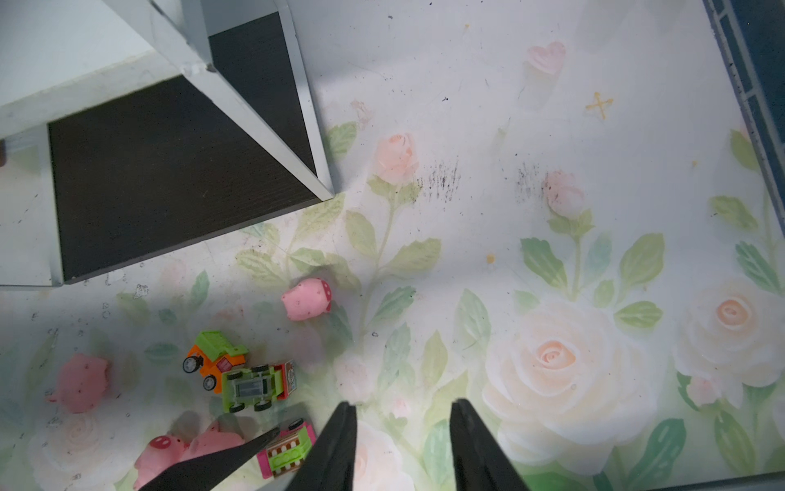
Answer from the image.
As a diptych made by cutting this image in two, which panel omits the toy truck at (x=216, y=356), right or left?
right
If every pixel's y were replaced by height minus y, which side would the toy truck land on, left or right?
left
